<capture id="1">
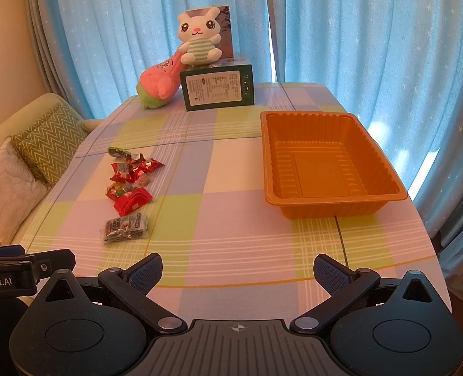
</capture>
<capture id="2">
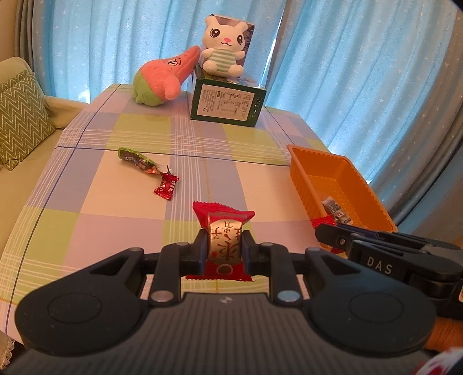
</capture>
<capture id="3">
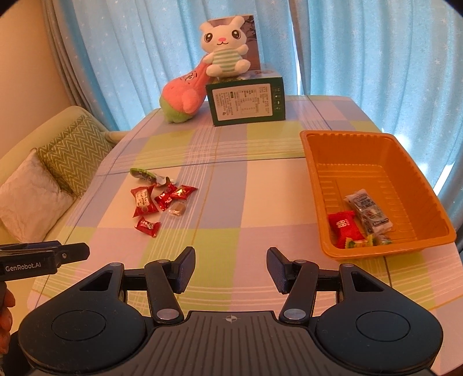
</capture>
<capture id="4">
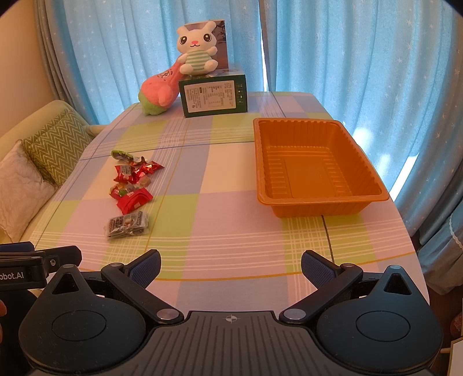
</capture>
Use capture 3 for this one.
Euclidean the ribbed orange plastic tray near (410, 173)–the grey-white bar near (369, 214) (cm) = 12.9
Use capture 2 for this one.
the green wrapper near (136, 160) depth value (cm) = 39.2
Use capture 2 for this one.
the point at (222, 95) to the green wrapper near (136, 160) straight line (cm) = 31.5
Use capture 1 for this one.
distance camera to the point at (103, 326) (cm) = 4.9
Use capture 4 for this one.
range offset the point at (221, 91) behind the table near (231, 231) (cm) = 25.7
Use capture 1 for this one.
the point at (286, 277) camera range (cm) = 28.4
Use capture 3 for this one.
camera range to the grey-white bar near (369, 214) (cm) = 28.3
